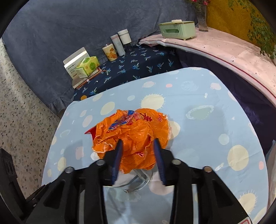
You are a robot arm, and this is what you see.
**please estimate depth for the green tissue box at pixel (177,29)**
~398mm

**I want to know how far the green tissue box at pixel (177,29) is from the crumpled orange plastic bag at pixel (134,134).**
~588mm

**Estimate the distance between the camera and point (102,43).**
~669mm

**Say which is more distant from the camera: point (182,84) or point (219,170).**
Point (182,84)

**Which has the larger depth value, point (163,153) or the crumpled orange plastic bag at pixel (134,134)?**
The crumpled orange plastic bag at pixel (134,134)

